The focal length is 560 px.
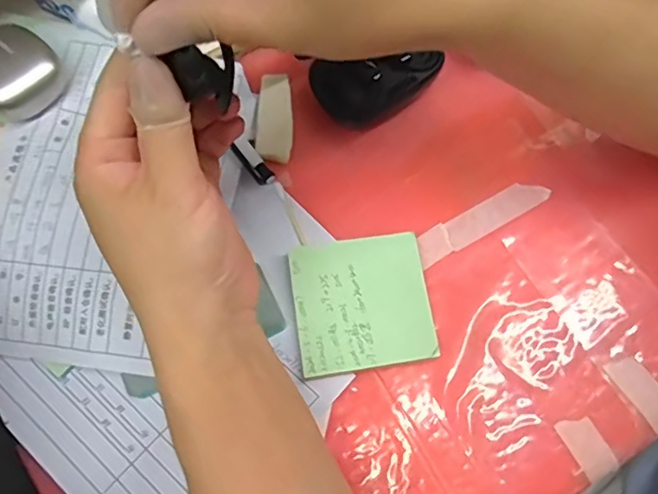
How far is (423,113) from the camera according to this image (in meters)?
0.366

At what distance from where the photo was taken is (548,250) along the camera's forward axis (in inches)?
13.21

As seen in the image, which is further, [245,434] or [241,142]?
[241,142]

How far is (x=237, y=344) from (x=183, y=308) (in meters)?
0.029

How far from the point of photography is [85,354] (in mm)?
312

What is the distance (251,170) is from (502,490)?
0.236m

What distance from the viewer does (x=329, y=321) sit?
1.031 ft

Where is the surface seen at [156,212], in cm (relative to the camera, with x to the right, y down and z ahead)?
(-6.6, -1.3, 22.1)

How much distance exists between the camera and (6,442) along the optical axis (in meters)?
0.303

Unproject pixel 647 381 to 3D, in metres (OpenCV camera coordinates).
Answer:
(0.180, 0.076, 0.303)

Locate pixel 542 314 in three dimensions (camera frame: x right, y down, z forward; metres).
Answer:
(0.126, 0.040, 0.321)

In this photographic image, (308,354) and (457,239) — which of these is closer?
(308,354)

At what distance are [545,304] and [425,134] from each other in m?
0.133

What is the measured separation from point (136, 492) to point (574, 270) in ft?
0.909

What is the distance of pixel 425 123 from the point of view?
0.366m

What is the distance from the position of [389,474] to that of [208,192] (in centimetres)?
17.7

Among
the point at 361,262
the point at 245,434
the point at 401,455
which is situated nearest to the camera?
the point at 245,434

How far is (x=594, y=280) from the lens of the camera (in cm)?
32.5

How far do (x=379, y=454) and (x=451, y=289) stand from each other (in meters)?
0.103

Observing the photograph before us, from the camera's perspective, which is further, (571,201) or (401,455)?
(571,201)

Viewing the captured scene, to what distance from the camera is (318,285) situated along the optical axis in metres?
0.322

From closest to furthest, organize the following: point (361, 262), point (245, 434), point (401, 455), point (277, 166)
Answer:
1. point (245, 434)
2. point (401, 455)
3. point (361, 262)
4. point (277, 166)

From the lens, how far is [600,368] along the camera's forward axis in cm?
30.8
